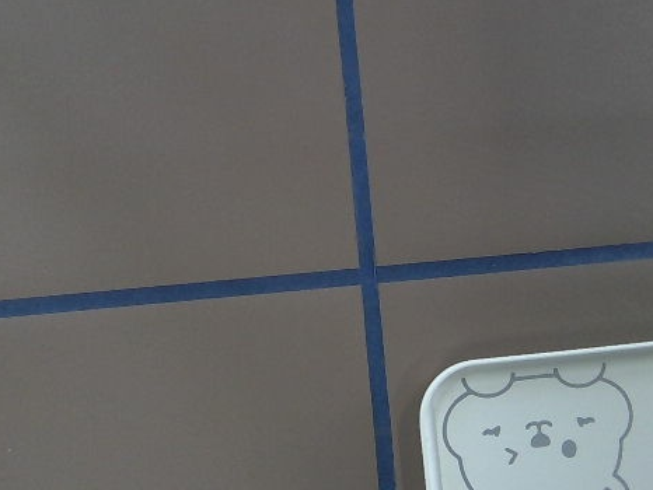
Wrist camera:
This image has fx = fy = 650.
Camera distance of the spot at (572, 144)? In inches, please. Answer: 15 inches from the camera.
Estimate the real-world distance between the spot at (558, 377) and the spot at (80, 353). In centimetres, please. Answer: Around 28 centimetres.
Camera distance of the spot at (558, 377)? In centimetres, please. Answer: 38 centimetres, roughly.
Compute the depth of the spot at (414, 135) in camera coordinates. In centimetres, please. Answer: I'd estimate 38 centimetres.
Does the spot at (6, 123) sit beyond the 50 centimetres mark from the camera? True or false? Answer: False.
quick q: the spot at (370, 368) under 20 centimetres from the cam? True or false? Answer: False.
